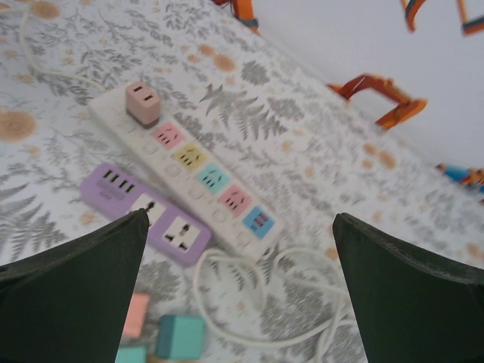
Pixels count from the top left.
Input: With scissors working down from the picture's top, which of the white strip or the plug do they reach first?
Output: the plug
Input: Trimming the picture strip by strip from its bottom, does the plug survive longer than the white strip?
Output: yes
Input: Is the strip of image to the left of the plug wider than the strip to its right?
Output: no
